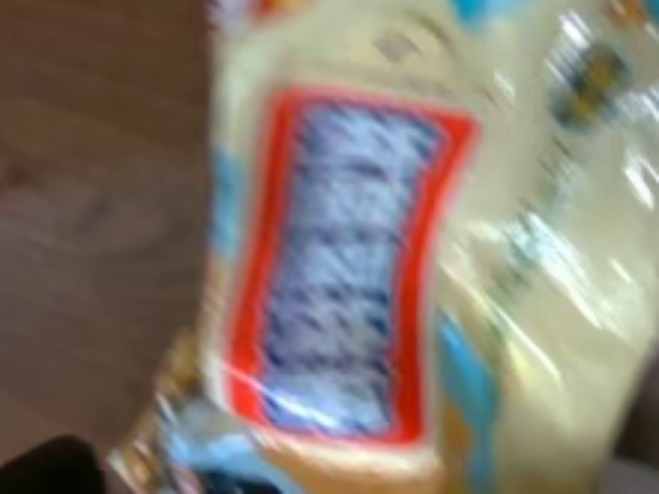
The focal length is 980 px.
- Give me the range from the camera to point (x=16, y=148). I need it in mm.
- 354 mm
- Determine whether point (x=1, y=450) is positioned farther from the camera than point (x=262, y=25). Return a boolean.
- true
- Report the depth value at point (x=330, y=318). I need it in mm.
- 212 mm
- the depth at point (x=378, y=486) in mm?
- 226 mm
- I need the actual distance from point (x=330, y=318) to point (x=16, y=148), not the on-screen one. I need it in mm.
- 181 mm
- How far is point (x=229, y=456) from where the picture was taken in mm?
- 235 mm
